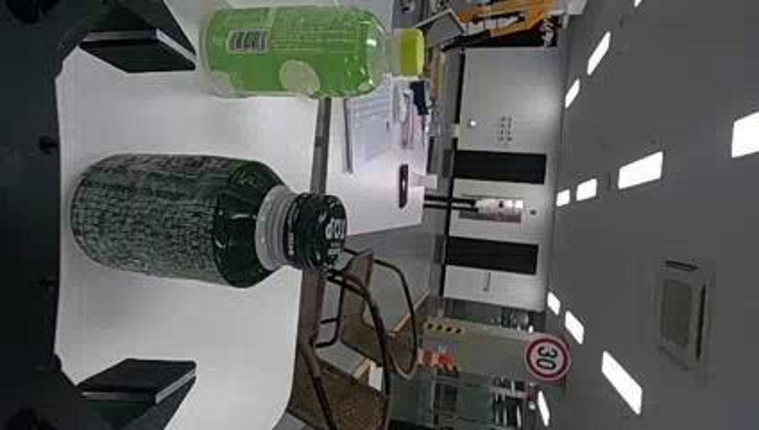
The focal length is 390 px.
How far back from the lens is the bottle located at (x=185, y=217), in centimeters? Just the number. 17.1
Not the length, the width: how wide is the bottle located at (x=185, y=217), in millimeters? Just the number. 59
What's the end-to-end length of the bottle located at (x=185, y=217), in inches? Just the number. 5.2
